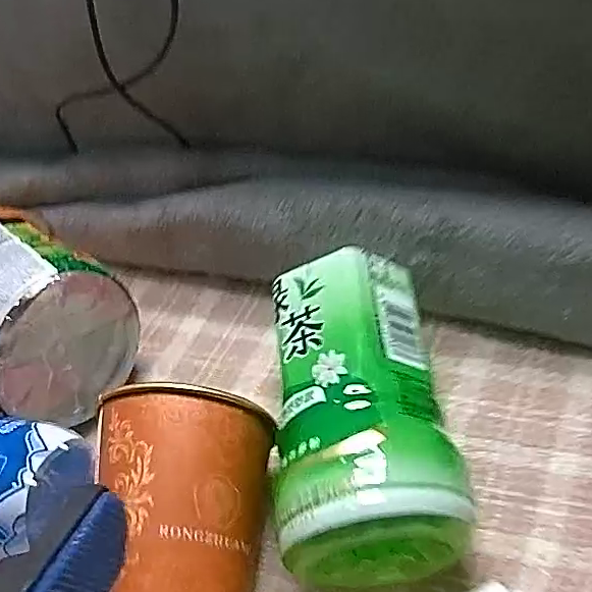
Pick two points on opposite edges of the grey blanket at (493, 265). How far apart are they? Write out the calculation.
Actual size: about 5.9 cm
Edge pixels: (483, 322), (508, 188)
Size in pixels = sqrt((508 - 483)^2 + (322 - 188)^2) = 136 px
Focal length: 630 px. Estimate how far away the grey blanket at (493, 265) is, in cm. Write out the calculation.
Depth = focal length * actual size / size in pixels = 630 * 5.9 / 136 = 27.3 cm
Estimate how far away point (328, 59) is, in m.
0.257
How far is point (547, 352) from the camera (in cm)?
26.8
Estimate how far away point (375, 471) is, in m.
0.180
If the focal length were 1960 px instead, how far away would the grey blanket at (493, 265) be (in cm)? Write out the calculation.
Depth = focal length * actual size / size in pixels = 1960 * 5.9 / 136 = 85.0 cm
